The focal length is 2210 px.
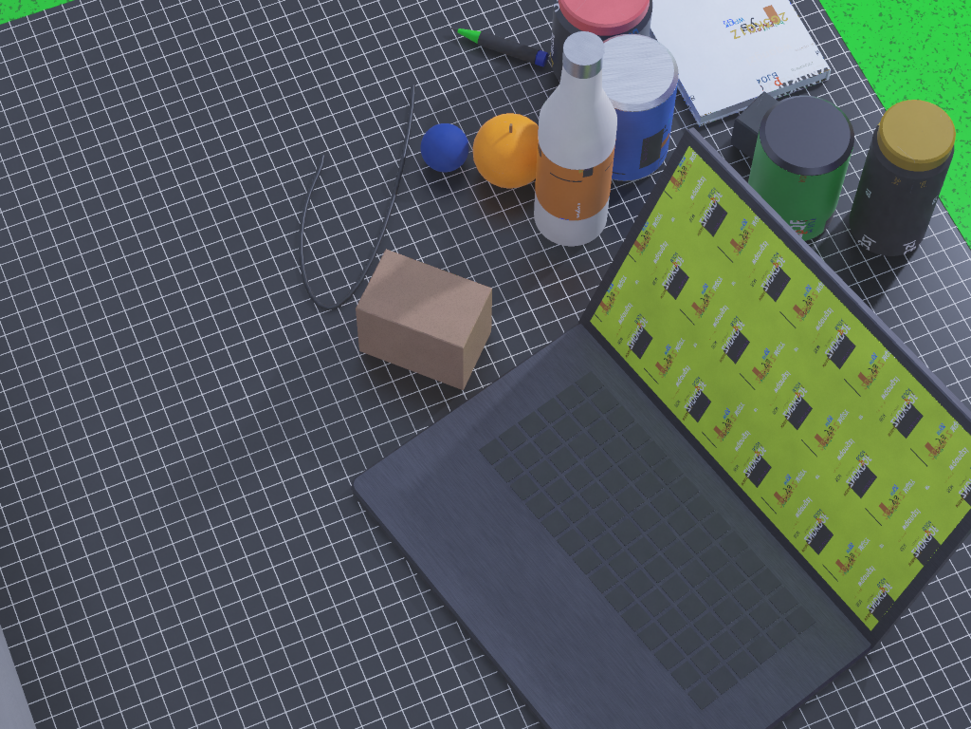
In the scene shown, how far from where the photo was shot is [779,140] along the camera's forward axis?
1.71m

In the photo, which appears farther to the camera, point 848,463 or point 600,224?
point 600,224

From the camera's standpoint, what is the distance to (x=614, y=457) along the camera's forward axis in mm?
1693

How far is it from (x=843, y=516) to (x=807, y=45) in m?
0.46

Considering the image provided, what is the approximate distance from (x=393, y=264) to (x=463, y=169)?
0.523 feet

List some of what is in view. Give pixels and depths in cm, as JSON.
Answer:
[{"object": "can", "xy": [802, 161], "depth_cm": 170.3}, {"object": "laptop", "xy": [688, 479], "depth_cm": 168.6}]

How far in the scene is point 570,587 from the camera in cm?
164.5

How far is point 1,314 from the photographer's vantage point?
176.1cm

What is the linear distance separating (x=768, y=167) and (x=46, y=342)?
23.00 inches

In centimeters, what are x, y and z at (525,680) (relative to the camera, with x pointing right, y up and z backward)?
(2.9, -23.0, -161.1)

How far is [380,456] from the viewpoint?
1.71m

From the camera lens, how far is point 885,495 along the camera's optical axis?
1.57 metres

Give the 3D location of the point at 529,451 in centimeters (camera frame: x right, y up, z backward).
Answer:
(3.4, -6.7, -169.5)

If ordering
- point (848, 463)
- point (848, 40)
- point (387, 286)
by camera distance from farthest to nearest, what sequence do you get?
point (848, 40), point (387, 286), point (848, 463)

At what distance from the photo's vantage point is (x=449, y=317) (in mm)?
1682

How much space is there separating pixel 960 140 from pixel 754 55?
868mm

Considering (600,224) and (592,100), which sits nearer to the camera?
(592,100)

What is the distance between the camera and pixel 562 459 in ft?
5.55
